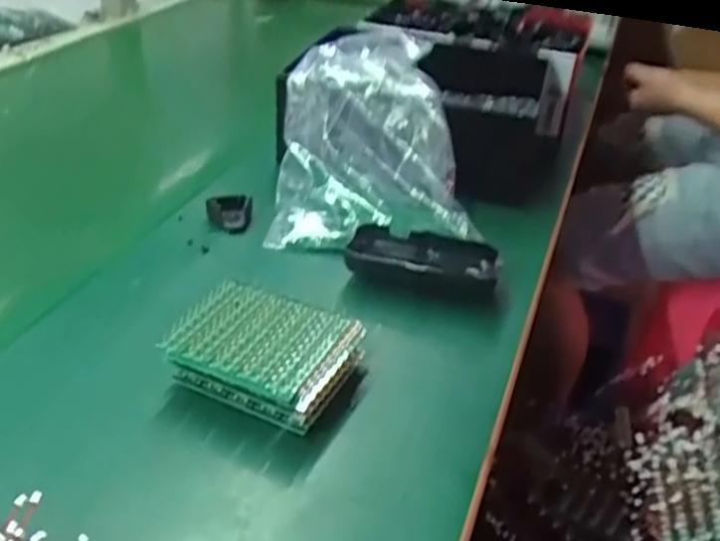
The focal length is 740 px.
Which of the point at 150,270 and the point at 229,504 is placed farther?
the point at 150,270

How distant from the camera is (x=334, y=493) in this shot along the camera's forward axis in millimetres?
388

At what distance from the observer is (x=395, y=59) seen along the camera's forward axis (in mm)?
676

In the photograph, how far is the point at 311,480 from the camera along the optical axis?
1.282 feet

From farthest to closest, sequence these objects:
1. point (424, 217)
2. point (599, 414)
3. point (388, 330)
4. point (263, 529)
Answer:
point (599, 414), point (424, 217), point (388, 330), point (263, 529)

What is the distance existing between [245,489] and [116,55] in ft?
3.45

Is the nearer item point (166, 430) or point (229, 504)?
point (229, 504)

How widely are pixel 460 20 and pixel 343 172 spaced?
0.51m

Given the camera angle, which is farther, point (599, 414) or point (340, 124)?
point (599, 414)

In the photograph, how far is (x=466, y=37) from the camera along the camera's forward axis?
1.00 meters

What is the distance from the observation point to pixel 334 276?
1.782ft

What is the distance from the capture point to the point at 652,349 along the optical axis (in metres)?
1.47

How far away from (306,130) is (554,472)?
490 millimetres

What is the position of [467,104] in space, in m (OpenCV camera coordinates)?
(0.118, -0.181, 0.807)

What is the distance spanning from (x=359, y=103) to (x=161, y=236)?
0.660 ft

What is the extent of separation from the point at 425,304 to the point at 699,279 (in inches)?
31.84

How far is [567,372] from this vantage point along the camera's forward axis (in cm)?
114.2

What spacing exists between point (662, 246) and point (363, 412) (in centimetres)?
84.3

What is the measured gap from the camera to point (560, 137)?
2.606ft

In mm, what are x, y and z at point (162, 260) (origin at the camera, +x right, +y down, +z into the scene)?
(-146, -8, 544)

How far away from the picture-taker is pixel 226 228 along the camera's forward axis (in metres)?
0.60

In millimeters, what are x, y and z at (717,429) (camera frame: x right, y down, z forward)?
(389, 173, 802)

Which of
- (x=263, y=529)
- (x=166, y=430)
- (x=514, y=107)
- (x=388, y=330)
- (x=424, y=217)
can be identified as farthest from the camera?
(x=514, y=107)
